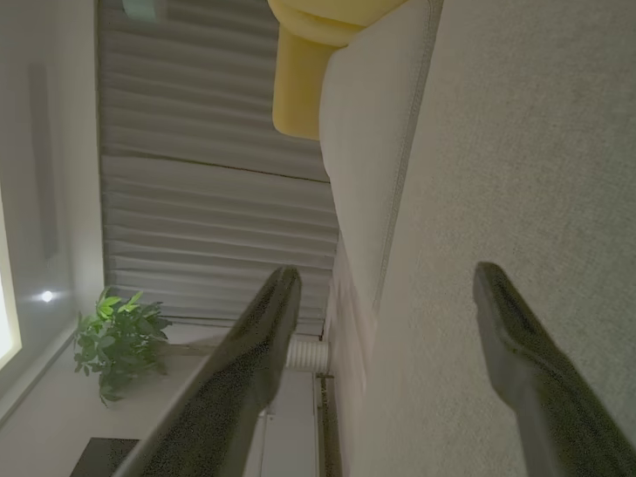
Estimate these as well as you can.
Operator: Is the point at <128, 166> less than 10 metres away from where the picture was taken?
Robot: Yep.
Operator: How far into the scene is the point at <100, 214>, counting from the camera? Give it in m.
Robot: 4.03 metres.
Operator: which one is more distant the point at <139, 264> or the point at <320, 412>
Robot: The point at <139, 264>.
Operator: Range to the point at <270, 196>? Give it in m.
Robot: 4.02 metres.
